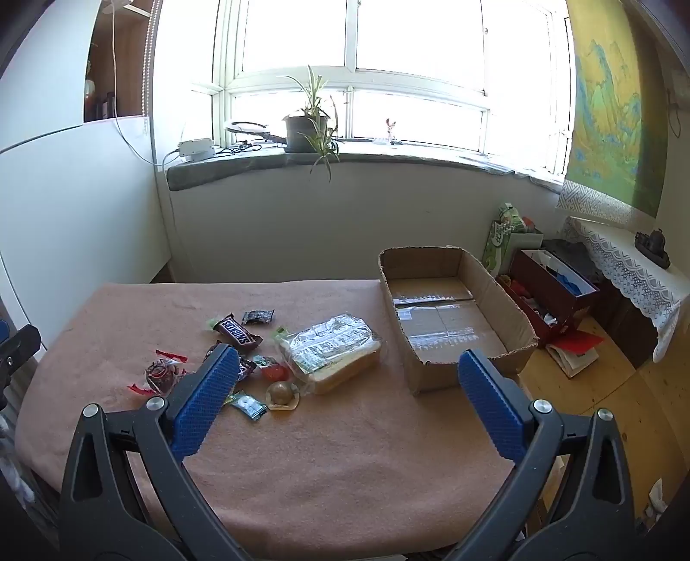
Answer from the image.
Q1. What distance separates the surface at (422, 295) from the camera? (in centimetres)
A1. 44.2

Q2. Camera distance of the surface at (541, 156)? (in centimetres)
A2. 146.1

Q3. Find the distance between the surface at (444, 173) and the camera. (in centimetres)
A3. 77.4

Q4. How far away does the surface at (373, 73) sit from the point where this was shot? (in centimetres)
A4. 118.3

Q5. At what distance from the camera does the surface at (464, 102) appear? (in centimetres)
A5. 128.1

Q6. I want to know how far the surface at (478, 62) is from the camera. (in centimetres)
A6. 116.5

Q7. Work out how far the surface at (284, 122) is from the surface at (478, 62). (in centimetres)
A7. 146.0

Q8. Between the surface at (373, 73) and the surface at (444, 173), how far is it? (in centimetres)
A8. 91.1

